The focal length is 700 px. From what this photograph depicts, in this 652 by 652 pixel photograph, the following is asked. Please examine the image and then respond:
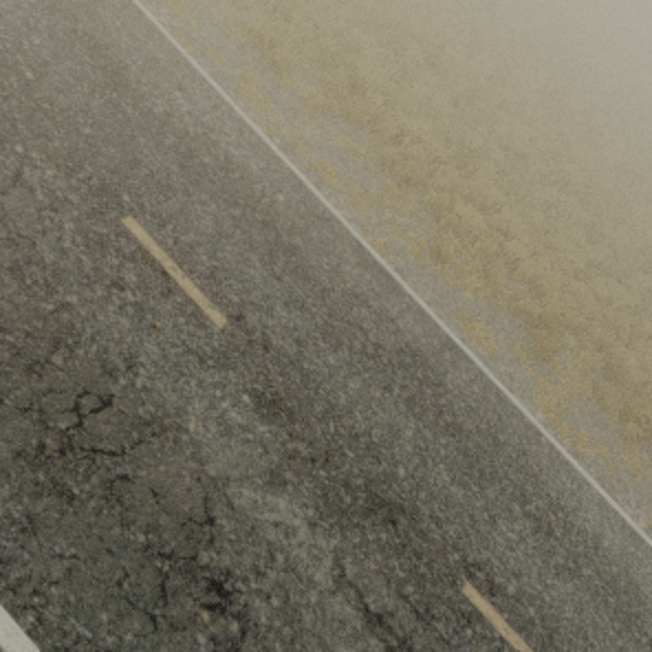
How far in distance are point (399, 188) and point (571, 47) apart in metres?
19.6

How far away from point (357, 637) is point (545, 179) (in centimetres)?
1336

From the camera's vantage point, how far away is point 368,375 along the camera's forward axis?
9.63 meters

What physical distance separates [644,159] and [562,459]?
1703 cm

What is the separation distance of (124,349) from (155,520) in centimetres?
176

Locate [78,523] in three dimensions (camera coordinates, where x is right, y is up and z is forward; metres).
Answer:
(-2.13, -1.63, 6.56)

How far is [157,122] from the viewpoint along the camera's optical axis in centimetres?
980

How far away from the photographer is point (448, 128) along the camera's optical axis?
619 inches

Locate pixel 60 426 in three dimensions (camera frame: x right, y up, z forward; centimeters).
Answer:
(-244, -86, 686)

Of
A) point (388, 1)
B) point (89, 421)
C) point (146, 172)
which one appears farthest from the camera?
point (388, 1)

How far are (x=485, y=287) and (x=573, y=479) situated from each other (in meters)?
3.66

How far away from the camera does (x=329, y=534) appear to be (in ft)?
26.2

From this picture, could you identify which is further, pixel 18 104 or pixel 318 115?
pixel 318 115

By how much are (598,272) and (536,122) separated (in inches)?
221

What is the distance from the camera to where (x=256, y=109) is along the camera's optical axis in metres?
11.9

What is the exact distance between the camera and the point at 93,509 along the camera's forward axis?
6684mm

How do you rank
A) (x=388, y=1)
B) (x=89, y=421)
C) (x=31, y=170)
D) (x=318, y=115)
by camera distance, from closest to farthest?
1. (x=89, y=421)
2. (x=31, y=170)
3. (x=318, y=115)
4. (x=388, y=1)

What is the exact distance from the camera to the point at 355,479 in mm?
8556

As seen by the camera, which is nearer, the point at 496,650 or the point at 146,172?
the point at 496,650

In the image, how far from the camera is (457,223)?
13.4 metres

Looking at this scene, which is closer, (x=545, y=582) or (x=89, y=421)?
(x=89, y=421)

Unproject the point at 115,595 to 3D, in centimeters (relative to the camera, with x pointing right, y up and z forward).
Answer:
(-175, -219, 647)

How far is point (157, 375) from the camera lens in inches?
303
